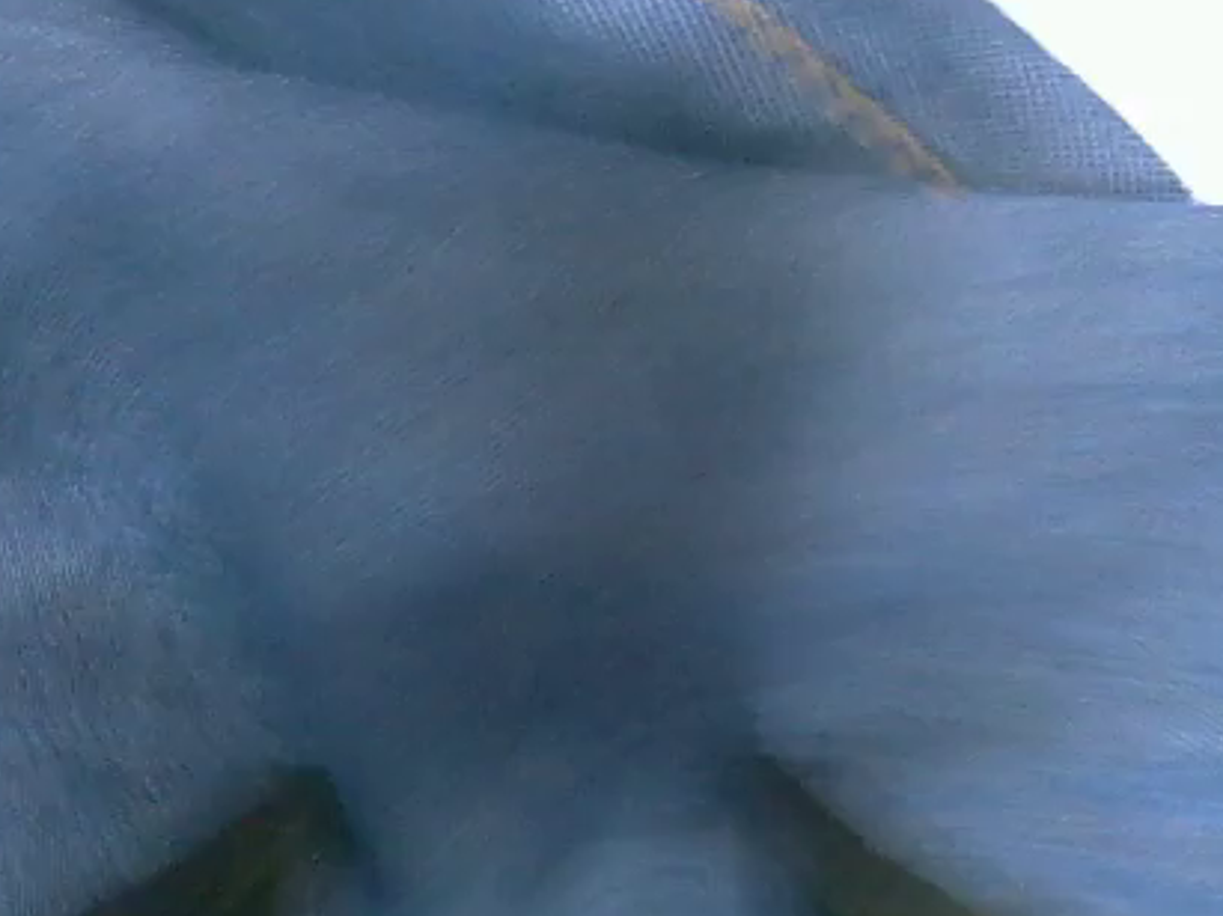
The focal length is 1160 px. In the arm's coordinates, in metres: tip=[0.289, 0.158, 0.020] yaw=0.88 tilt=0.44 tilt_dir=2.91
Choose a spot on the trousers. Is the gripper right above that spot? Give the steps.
Trousers: at (516, 507)
Going straight down, the gripper lands at: (546, 769)
Gap right in the picture: about 0.000 m
Gap up in the picture: about 0.040 m
Picture right, in the arm's axes = (cos(yaw), sin(yaw)) = (cos(0.88), sin(0.88)) = (0.637, 0.771)
Picture up, in the arm's axes = (-sin(yaw), cos(yaw)) = (-0.771, 0.637)
Move = gap right * picture right + gap up * picture up = 0.000 * (0.637, 0.771) + 0.040 * (-0.771, 0.637) = (-0.031, 0.025) m
Goal = tip + move = (0.289, 0.158) + (-0.031, 0.025) = (0.258, 0.183) m
Length of the move = sqrt((-0.031)^2 + 0.025^2) = 0.040 m
Lined up (within 0.02 m)? 0.040 >= 0.02, so no
